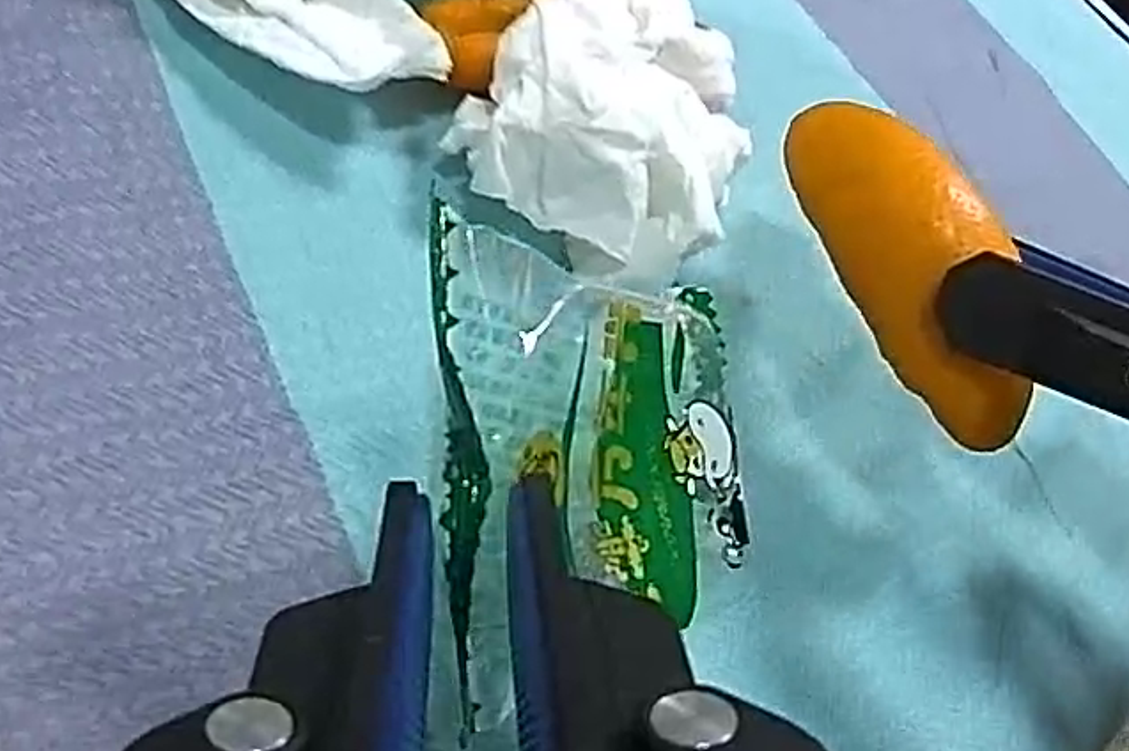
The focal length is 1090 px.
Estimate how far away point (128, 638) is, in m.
0.130
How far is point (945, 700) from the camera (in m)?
0.180
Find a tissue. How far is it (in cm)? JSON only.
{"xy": [605, 131], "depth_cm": 20.7}
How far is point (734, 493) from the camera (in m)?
0.159
